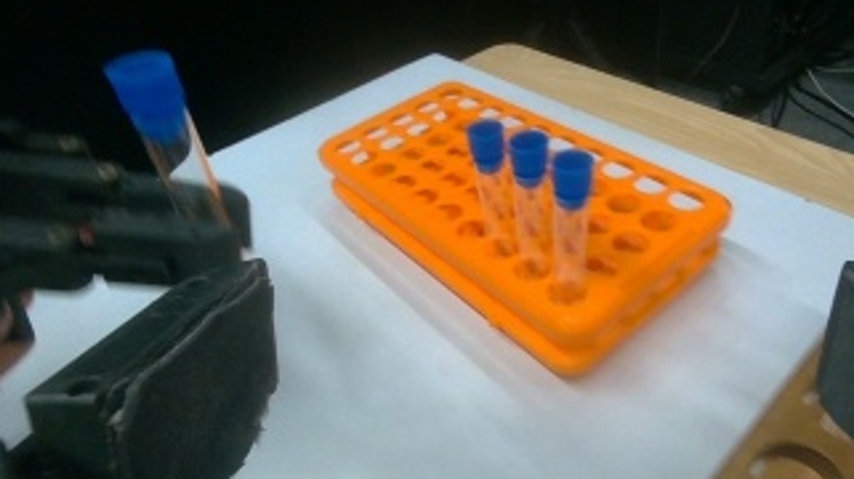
**Question:** Turning the image 90 degrees clockwise, in which half would the blue-capped tube at pixel (139,73) land, top or bottom?
**Answer:** Top

**Question:** If one were laid flat on top of the other, which could completely hide the other from above, the blue-capped tube at pixel (139,73) or the orange rack at pixel (397,160)?
**Answer:** The orange rack

**Question:** Sliding the blue-capped tube at pixel (139,73) straight sideways out of the frame, which way is the shorter trip, right or left?
**Answer:** Left

